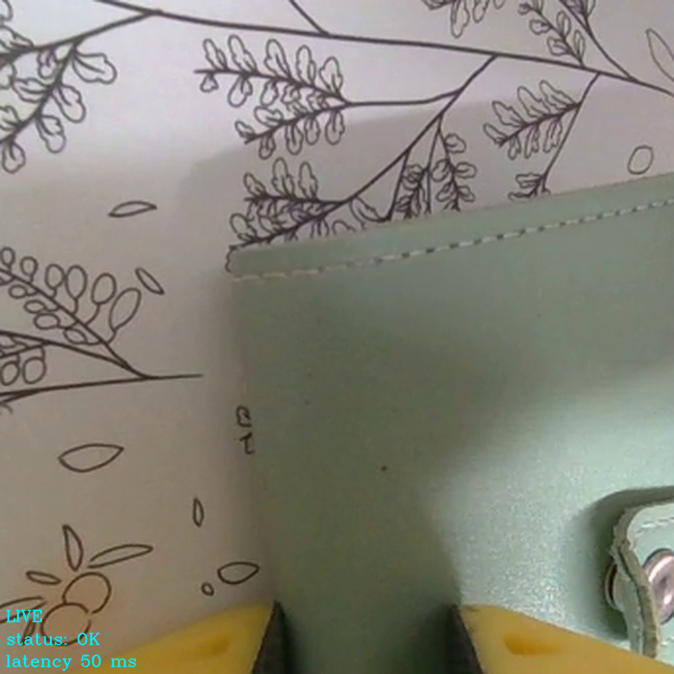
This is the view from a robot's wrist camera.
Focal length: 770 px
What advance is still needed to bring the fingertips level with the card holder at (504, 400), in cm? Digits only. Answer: 0.9
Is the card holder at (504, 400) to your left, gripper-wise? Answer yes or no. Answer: No
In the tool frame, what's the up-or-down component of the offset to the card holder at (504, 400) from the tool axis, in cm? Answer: 2.9 up
